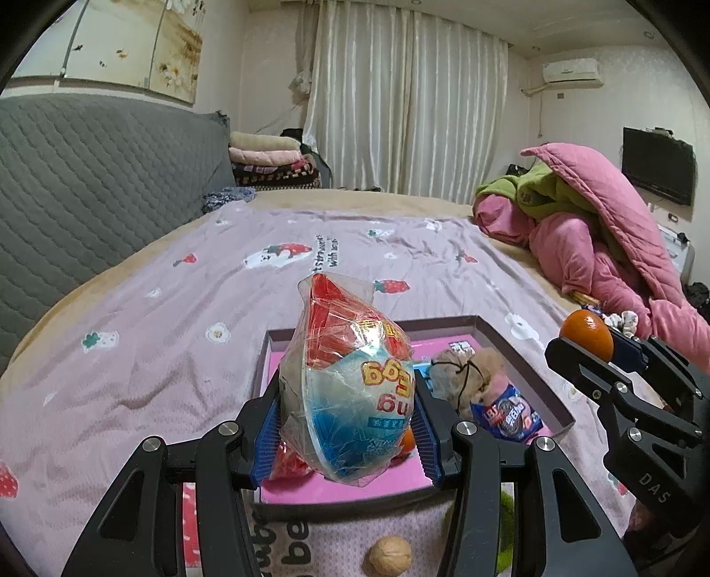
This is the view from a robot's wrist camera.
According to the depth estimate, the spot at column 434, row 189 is 263.7cm from the camera.
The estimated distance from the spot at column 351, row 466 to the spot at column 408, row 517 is 14.6cm.
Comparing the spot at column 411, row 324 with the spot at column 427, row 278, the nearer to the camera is the spot at column 411, row 324.
